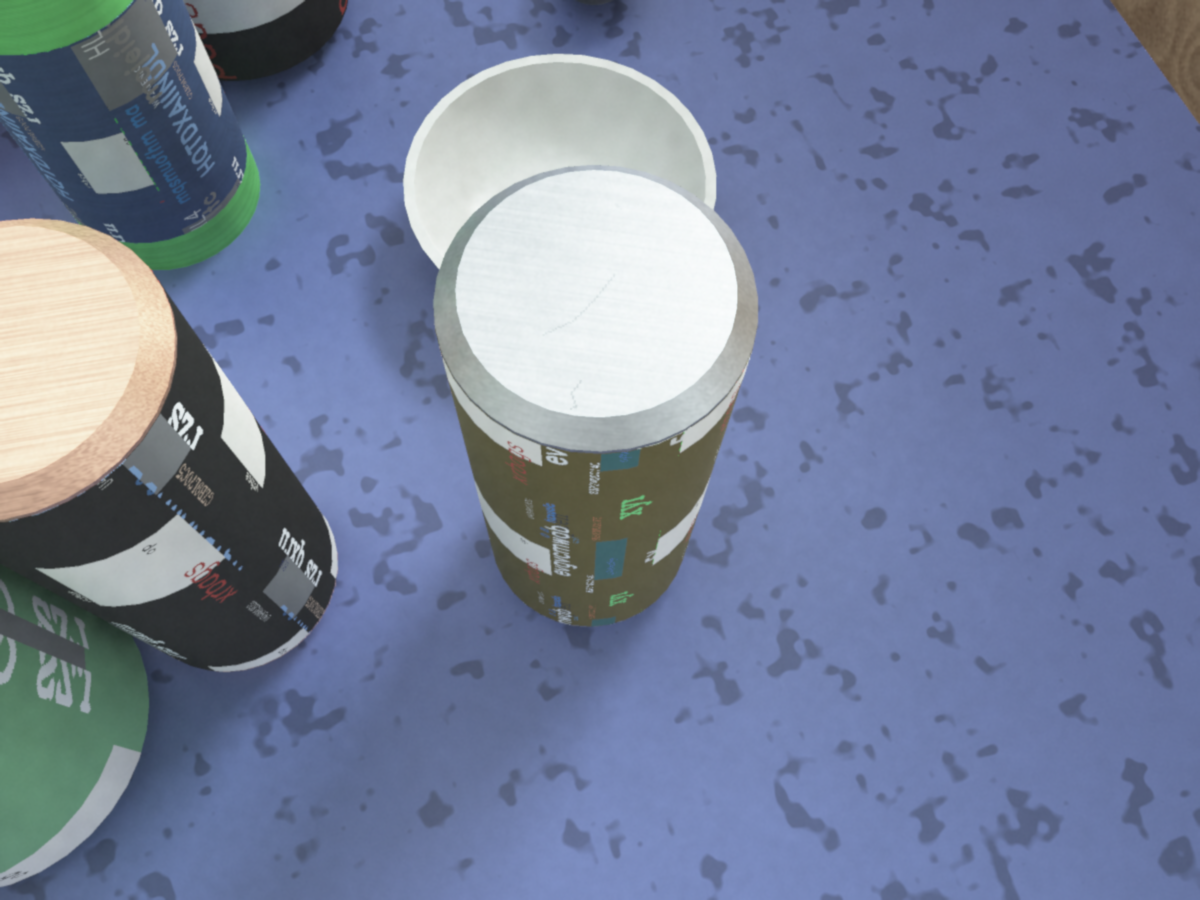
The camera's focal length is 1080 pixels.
How much distance separates the camera from the spot at x=108, y=47? A rough figure will do. Tell me briefly.
Estimated at 248 millimeters.
Is the spot at x=193, y=100 nearer the camera than the can at x=593, y=378, or is it the reverse? Tell me briefly.
The can at x=593, y=378.
Can you tell how far the spot at x=148, y=637 is from the camera? A rough figure will do. Answer in a sentence.
I'd estimate 239 millimeters.
what is distance of the spot at x=218, y=107 to the camera
A rough figure will do. Answer in a sentence.
I'd say 297 millimeters.
The spot at x=182, y=306 and the spot at x=681, y=377: which of them is farther from the lens? Answer in a sentence.
The spot at x=182, y=306, it's more distant.
